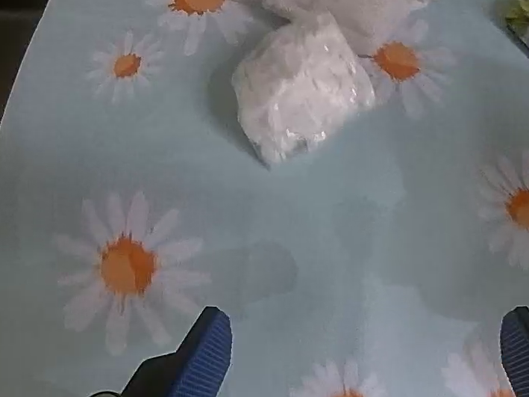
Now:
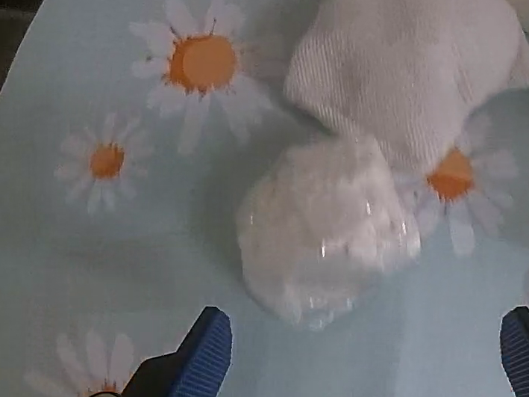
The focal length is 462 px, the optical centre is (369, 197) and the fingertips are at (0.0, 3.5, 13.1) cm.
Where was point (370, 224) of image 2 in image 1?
[332, 66]
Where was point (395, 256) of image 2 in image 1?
[355, 98]
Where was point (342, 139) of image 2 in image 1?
[308, 19]
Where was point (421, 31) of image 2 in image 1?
out of view
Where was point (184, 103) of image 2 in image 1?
[187, 21]
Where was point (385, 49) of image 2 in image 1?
out of view
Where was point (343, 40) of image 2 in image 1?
out of view
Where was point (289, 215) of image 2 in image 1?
[272, 64]
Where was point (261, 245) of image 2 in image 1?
[252, 86]
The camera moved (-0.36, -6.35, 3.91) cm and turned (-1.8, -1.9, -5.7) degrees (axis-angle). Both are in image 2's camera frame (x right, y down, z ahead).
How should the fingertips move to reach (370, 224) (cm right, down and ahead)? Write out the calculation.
Match in image 1: (332, 66)
Lens distortion: small
Corrected for the turn = (332, 66) rotated by (1.8, 1.9, 5.7) degrees = (361, 48)
Disparity in y = 48 − 224 = -176 px
Pixels from centre = 48 − 197 = -149 px
Depth = (focal length × move down − pixels from centre × move ahead) / disparity = (462 × (-6.35) − (-149) × 3.91) / (-176) = (-2933.7 − (-582.59)) / (-176) = -2351.11 / (-176) = 13.4 cm
Right of the camera = (x − centre x) × depth / focal length = (370 − 369) × 13.4 / 462 = 0.0 cm
Down from the camera = (y − centre y) × depth / focal length = (224 − 197) × 13.4 / 462 = 0.8 cm
From the fingertips = (right, down, depth) − fingertips = (0.0, 0.8, 13.4) − (0.0, 3.5, 13.1) = (0.0, -2.7, 0.3) cm
Is that point where the fingertips would close? no
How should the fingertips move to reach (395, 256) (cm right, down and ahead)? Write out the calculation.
Match in image 1: (355, 98)
Lens distortion: small
Corrected for the turn = (355, 98) rotated by (1.8, 1.9, 5.7) degrees = (381, 83)
Disparity in y = 83 − 256 = -173 px
Pixels from centre = 83 − 197 = -114 px
Depth = (focal length × move down − pixels from centre × move ahead) / disparity = (462 × (-6.35) − (-114) × 3.91) / (-173) = (-2933.7 − (-445.74)) / (-173) = -2487.96 / (-173) = 14.4 cm
Right of the camera = (x − centre x) × depth / focal length = (395 − 369) × 14.4 / 462 = 0.8 cm
Down from the camera = (y − centre y) × depth / focal length = (256 − 197) × 14.4 / 462 = 1.8 cm
From the fingertips = (right, down, depth) − fingertips = (0.8, 1.8, 14.4) − (0.0, 3.5, 13.1) = (0.8, -1.7, 1.3) cm
Is that point where the fingertips would close? no
